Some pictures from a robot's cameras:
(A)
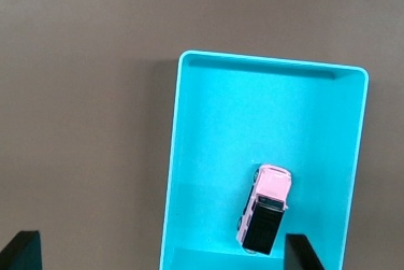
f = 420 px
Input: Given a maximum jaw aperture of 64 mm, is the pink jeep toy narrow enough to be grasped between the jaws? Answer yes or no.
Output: yes
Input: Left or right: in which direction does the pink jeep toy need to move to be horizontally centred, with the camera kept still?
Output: left
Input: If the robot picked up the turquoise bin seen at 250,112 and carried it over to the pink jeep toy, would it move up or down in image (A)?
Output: down
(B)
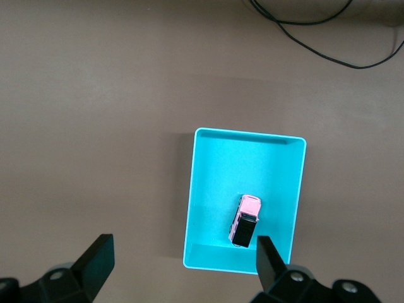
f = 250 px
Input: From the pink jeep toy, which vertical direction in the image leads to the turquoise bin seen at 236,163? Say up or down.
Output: up
